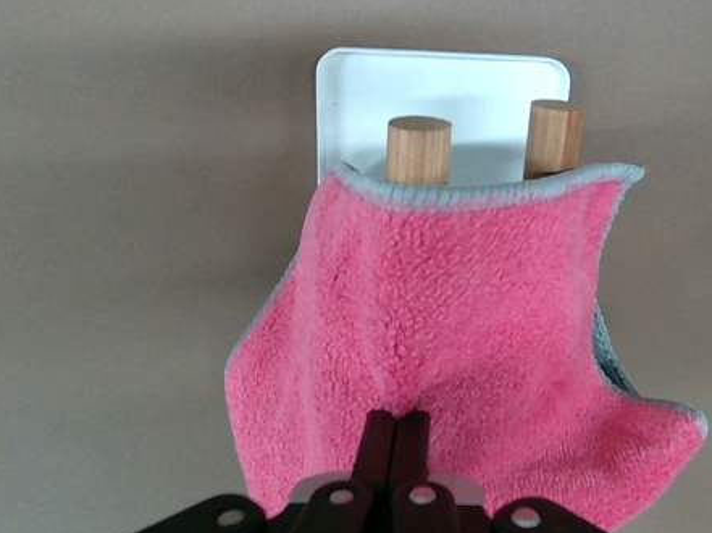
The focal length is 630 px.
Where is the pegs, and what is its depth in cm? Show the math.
Location: (418, 149)
Edges: (418, 117), (418, 184)
Size in the image = 184 - 117 = 67 px
True size ≈ 1.6 cm
Distance = focal length × true size / size in the image = 630 × 1.6 / 67 = 15.0 cm
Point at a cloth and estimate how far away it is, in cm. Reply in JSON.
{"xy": [464, 333], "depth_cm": 16.1}
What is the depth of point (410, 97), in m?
0.260
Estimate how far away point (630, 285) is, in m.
0.312
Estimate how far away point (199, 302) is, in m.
0.292
